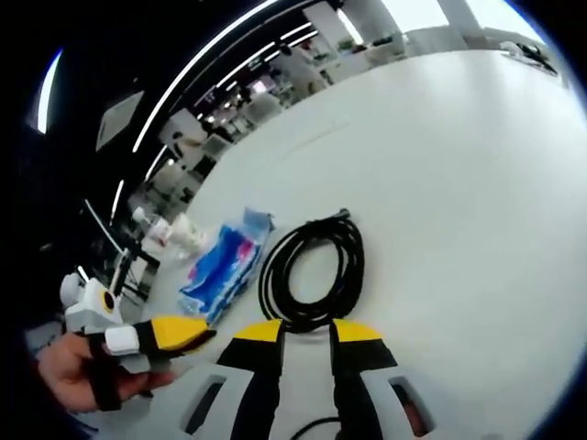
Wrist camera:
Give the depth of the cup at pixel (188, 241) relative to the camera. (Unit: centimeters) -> Around 35.4 cm.
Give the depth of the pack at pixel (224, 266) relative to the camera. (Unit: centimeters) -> Around 24.7 cm.
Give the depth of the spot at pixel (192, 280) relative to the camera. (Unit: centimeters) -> Around 25.6 cm.
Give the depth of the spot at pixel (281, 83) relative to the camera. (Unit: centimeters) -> Around 251.4 cm.
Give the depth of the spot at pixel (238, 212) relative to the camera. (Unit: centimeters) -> Around 38.1 cm.
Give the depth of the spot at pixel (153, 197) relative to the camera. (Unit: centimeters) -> Around 400.6 cm.
